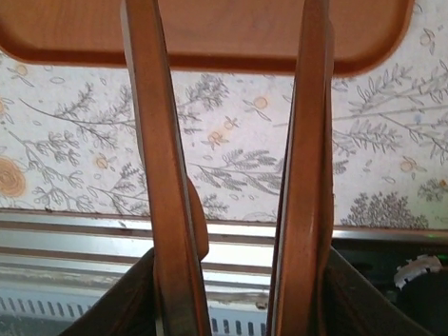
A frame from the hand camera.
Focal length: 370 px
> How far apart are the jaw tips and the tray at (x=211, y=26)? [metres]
0.167 m
